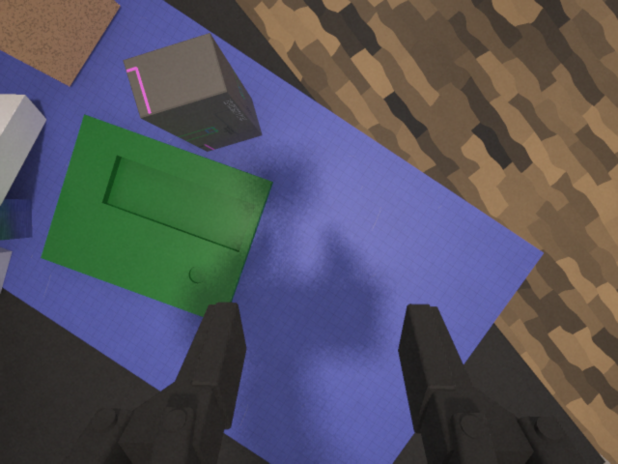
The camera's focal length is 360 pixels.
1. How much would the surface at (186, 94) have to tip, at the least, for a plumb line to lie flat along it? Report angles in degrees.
90 deg
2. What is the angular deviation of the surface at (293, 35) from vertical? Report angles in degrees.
90 deg
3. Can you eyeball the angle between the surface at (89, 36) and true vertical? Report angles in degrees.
11 deg
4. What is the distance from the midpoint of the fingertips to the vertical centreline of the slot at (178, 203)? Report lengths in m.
0.14 metres
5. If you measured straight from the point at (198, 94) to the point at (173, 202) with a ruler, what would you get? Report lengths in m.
0.16 metres
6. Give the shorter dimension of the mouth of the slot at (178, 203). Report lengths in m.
0.05 metres
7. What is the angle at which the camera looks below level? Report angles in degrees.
86 deg
